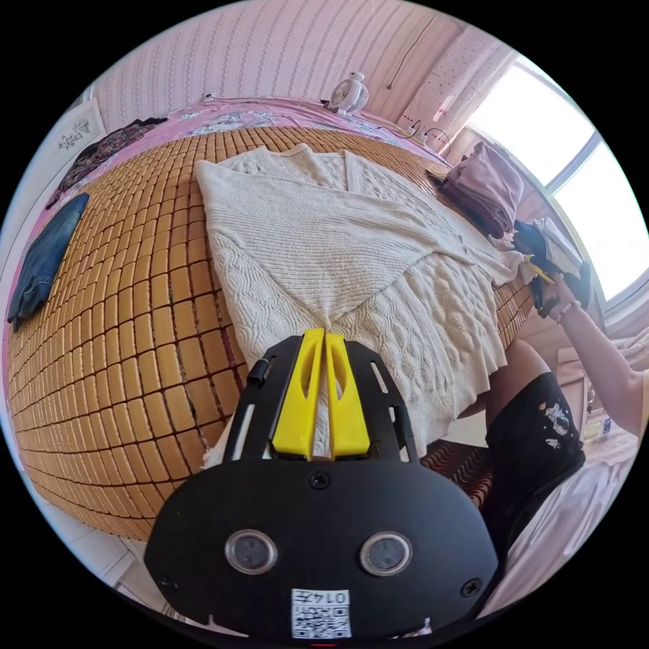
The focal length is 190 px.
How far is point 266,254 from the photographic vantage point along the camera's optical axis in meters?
0.195

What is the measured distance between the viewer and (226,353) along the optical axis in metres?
0.166

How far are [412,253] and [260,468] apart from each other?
1.014 ft

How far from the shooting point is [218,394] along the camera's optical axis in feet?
0.497

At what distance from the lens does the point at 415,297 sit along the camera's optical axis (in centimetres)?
23.4

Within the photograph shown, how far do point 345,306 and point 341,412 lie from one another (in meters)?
0.136

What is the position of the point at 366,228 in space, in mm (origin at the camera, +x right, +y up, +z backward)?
(57, 151, -255)

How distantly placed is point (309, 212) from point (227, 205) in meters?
0.117

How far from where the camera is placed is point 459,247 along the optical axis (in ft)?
1.086

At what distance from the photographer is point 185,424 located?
0.130m

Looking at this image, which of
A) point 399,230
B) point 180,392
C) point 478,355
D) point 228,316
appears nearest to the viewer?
point 180,392

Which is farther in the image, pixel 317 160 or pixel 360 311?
pixel 317 160

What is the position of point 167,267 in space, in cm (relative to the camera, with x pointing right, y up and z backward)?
(-18.8, 7.4, -16.8)

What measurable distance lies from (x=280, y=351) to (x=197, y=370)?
0.113m

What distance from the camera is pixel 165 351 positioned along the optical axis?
0.144 meters

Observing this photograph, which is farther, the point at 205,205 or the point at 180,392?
the point at 205,205

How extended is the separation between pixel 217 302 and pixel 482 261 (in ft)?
1.816

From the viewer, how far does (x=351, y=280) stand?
8.27 inches

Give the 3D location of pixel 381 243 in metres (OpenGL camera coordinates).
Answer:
(0.077, 0.125, -0.250)

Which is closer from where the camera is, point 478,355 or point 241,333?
point 241,333

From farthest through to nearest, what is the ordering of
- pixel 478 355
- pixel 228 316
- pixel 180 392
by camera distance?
1. pixel 478 355
2. pixel 228 316
3. pixel 180 392

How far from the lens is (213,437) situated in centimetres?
13.5

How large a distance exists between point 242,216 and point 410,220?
289 millimetres
